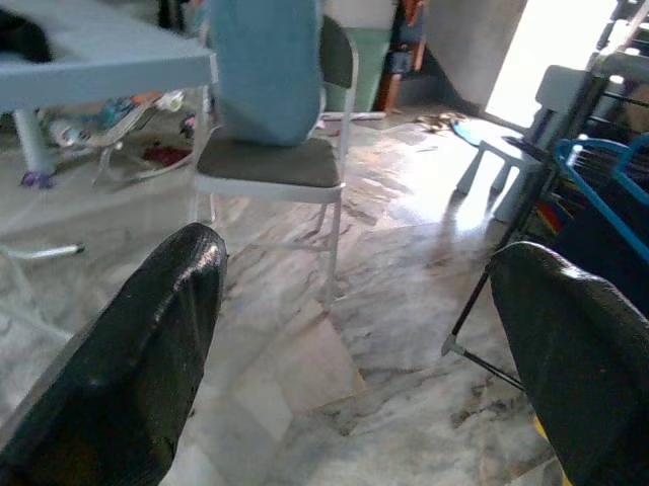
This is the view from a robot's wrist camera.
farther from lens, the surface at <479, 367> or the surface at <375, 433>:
The surface at <479, 367>
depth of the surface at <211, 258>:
8.9 centimetres
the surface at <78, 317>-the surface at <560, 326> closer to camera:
The surface at <560, 326>
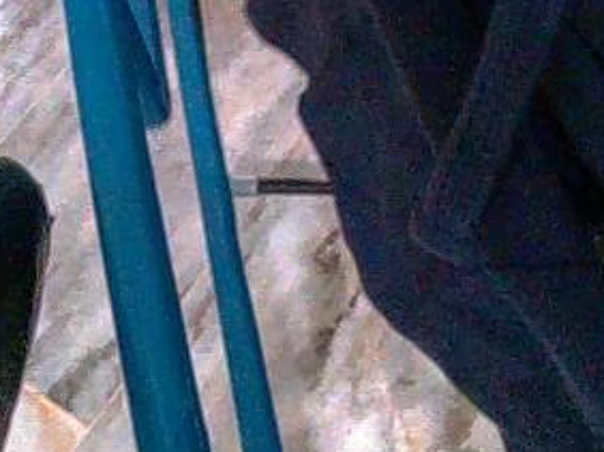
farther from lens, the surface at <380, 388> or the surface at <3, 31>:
The surface at <3, 31>
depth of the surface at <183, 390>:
10.2 centimetres
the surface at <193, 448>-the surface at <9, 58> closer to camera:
The surface at <193, 448>
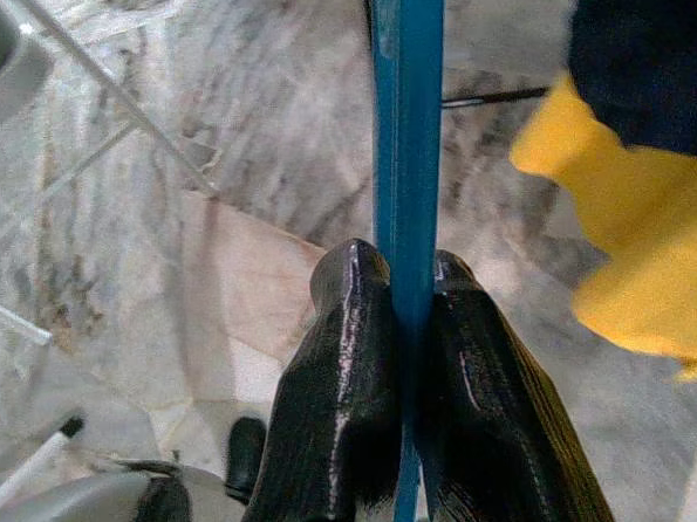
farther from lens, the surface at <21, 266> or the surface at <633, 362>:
The surface at <21, 266>
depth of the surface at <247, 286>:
80.4 centimetres
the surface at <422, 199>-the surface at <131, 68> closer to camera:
The surface at <422, 199>
